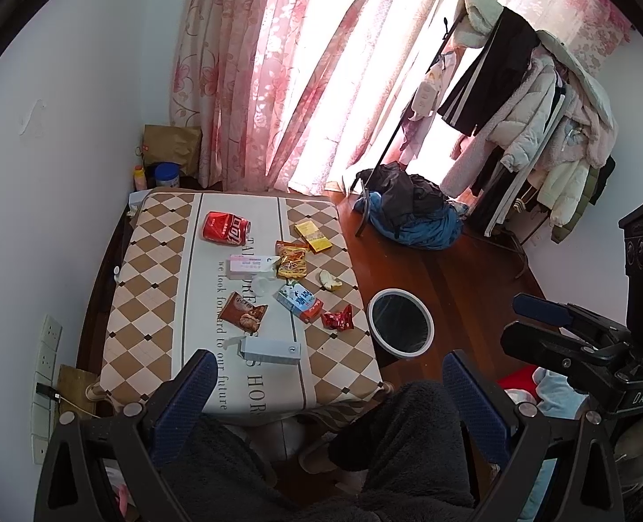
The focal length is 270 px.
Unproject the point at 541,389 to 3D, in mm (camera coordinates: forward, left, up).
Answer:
(491, -588, -337)

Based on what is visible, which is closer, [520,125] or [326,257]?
[326,257]

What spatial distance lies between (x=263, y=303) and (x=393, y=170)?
118.7cm

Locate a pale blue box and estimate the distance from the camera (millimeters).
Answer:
(271, 351), 476 millimeters

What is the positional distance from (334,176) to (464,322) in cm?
110.0

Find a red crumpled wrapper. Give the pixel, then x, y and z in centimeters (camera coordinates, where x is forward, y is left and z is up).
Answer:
(339,319), at (56.5, -3.7, -12.4)

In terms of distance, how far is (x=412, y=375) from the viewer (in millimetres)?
1028

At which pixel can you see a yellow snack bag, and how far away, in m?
[292,259], 0.646 m

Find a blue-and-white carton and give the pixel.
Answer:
(299, 302)

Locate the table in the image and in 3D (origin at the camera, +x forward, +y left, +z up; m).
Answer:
(148,255), at (0.553, 0.408, 0.017)

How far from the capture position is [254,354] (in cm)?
46.7

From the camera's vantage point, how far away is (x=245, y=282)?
1.930 feet

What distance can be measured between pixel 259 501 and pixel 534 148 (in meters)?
1.47

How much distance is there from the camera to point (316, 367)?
1.675 feet

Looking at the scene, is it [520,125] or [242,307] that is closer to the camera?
[242,307]

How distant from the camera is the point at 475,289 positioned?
58.34 inches

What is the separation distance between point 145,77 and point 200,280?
3.663 ft

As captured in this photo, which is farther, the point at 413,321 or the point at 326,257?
the point at 413,321

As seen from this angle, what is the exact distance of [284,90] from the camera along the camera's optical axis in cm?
104.7

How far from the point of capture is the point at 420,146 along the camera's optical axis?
4.215 ft

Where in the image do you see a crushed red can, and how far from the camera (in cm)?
(226, 233), 60.7 cm

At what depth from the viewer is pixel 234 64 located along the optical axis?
0.78 metres

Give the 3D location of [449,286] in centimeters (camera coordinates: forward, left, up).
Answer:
(143.2, -72.9, -13.9)
